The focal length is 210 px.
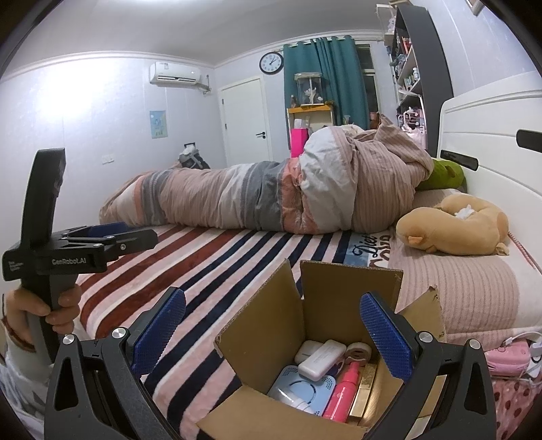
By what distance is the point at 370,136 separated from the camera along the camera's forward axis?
689 millimetres

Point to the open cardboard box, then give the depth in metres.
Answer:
[271, 325], 0.227 metres

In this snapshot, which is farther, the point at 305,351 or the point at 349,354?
the point at 305,351

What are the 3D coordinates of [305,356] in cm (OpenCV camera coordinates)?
(5.2, 19.2, 27.6)

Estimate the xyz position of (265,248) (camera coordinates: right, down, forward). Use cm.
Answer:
(-1.9, 5.7, 67.4)

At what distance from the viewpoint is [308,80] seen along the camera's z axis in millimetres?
2220

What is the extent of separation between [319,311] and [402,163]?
1.715ft

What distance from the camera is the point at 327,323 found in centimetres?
27.8

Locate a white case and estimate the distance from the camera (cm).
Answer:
[320, 359], 25.2 cm

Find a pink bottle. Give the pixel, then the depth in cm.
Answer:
(342, 389), 20.1 cm

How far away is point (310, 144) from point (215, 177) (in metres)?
0.39

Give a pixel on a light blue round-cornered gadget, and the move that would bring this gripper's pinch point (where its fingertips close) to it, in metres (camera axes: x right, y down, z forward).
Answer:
(301, 386), offset (0.040, 0.170, 0.089)

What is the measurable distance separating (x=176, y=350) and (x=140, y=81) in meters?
3.04

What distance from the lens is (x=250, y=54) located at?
249.9cm

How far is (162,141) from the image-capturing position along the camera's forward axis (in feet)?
7.71

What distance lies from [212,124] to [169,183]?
2853mm

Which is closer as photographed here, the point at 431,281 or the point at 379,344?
the point at 379,344

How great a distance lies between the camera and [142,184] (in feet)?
2.76

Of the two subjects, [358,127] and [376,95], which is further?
[376,95]

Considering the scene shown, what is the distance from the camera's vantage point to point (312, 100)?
2.36 metres

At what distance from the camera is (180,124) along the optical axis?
8.391 ft
